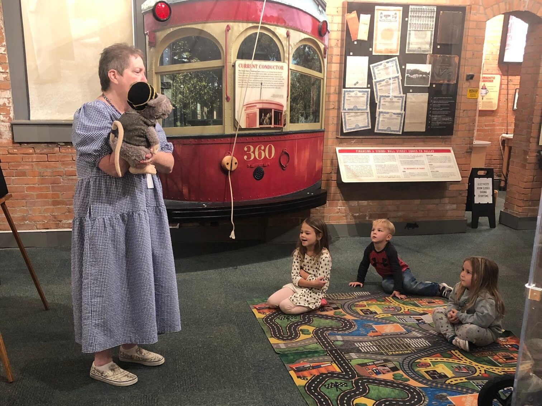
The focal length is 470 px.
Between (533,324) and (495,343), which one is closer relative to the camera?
(533,324)

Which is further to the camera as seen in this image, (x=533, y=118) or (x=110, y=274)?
(x=533, y=118)

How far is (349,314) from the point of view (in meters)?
3.17

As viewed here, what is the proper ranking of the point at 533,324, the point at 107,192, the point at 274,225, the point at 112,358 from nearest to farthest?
the point at 533,324
the point at 107,192
the point at 112,358
the point at 274,225

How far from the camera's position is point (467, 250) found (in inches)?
184

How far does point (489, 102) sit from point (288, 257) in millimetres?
5239

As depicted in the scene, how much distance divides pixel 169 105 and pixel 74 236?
2.46ft

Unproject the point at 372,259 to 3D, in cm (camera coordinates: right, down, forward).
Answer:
(78, 44, 360)

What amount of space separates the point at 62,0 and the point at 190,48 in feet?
4.94

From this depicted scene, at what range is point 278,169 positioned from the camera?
3936mm

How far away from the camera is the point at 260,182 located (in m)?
3.85

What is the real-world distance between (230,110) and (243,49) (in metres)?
0.47

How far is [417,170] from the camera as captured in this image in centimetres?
503

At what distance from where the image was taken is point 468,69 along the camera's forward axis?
5.05m

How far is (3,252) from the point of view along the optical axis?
4.32 m

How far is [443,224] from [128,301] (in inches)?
161

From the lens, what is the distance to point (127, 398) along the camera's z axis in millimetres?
2230

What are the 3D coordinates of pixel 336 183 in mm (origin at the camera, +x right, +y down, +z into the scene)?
(712, -208, 5047)

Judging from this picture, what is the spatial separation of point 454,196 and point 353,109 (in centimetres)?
159

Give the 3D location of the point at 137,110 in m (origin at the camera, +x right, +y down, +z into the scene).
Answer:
(-0.57, -0.39, 1.99)

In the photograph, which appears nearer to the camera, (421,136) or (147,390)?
(147,390)

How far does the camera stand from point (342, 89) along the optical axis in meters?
4.81

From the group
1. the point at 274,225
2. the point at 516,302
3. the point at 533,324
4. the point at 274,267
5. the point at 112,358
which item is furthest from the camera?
the point at 274,225
